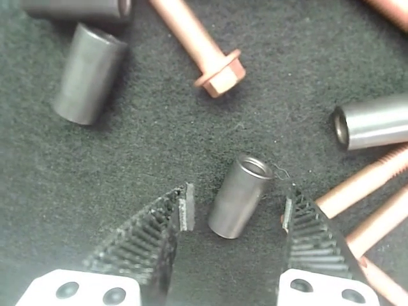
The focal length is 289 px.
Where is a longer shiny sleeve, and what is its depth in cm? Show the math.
Location: (376, 122)
Endpoints: (369, 100), (376, 145)
Size in pixels = sqrt((376 - 369)^2 + (145 - 100)^2) = 46 px
Physical size: about 1.8 cm
Depth = focal length * physical size / size in pixels = 289 * 1.8 / 46 = 11.3 cm
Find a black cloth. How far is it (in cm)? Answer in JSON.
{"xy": [147, 154], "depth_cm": 14.6}
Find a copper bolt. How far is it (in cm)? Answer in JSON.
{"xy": [201, 44], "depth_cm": 11.2}
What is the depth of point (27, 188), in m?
0.17
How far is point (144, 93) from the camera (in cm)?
13.4
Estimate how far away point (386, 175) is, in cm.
12.5
